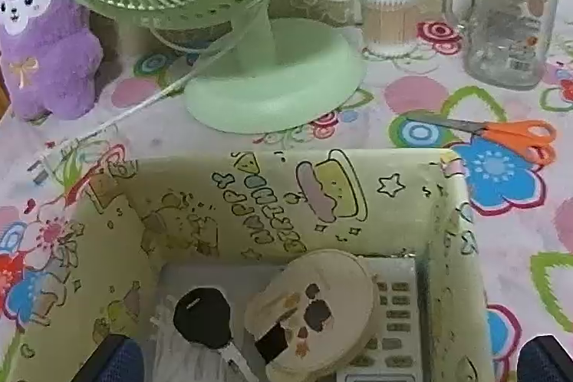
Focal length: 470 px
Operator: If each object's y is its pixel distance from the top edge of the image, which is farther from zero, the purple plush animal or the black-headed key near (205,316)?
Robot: The black-headed key
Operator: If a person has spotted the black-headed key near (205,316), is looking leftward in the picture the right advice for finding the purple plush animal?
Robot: Yes
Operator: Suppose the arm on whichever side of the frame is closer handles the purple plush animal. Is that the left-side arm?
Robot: Yes
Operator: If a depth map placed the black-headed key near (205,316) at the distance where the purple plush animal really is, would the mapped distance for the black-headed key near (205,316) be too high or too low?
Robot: Too high
